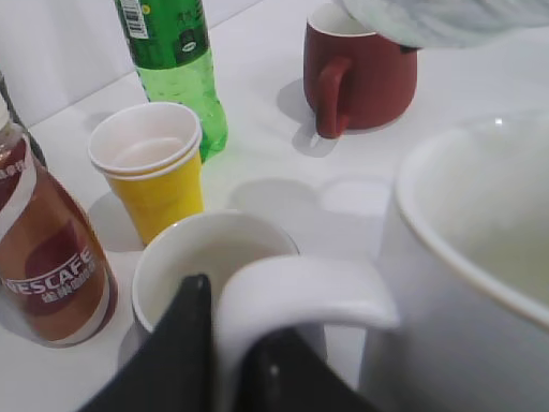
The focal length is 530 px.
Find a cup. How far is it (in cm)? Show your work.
Position in the image: (359, 78)
Endpoints: (303, 71), (416, 71)
Span in pixels = 416 − 303 = 113 px
True span ≈ 8.7 cm
Depth = focal length × true span ÷ span in pixels = 530 × 8.7 ÷ 113 = 40.8 cm
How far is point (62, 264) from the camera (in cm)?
28.4
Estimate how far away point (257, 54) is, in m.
0.567
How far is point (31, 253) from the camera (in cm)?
27.4
